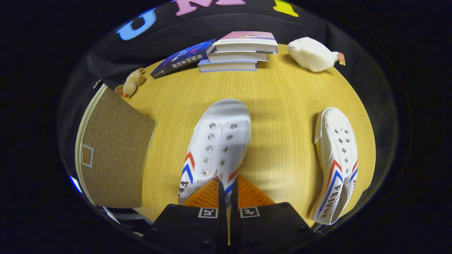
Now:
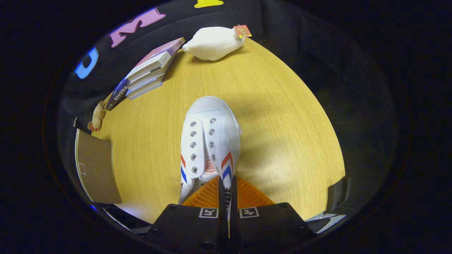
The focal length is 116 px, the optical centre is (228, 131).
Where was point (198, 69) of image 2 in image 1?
[299, 73]
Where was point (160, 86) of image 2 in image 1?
[253, 71]
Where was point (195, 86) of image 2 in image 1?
[305, 90]
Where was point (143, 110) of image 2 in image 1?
[232, 91]
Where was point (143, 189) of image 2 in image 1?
hidden
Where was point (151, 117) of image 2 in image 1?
[253, 104]
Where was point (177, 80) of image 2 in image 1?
[278, 74]
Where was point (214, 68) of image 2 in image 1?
[315, 79]
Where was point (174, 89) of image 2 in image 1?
[281, 83]
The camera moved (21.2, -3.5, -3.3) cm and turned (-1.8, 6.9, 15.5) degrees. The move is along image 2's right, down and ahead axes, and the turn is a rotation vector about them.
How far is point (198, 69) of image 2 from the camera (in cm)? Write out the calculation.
Same point in image 1: (299, 73)
Lens distortion: too large to triangulate
Depth ~ 30.1 cm
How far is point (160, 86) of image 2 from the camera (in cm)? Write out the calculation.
Same point in image 1: (253, 71)
Lens distortion: too large to triangulate
Depth ~ 30.9 cm
